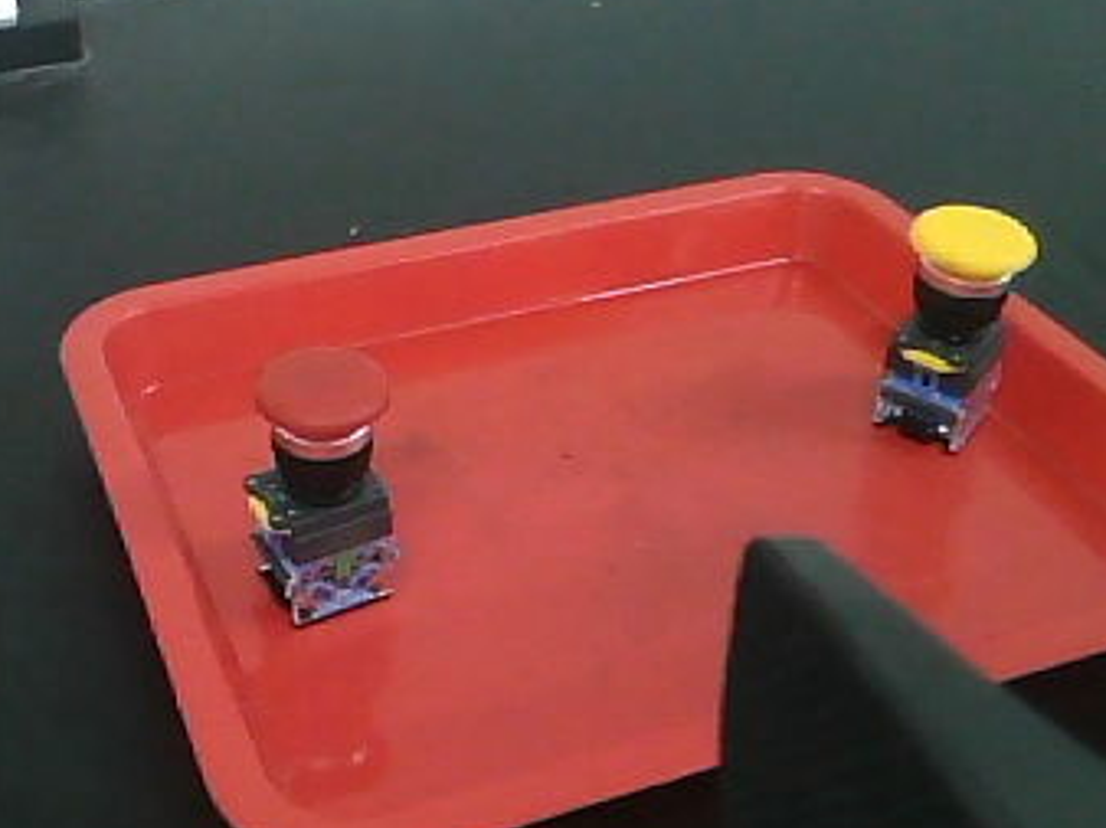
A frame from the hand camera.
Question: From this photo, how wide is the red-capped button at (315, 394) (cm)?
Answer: Roughly 3.7 cm.

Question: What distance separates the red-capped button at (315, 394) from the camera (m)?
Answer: Roughly 0.453 m.

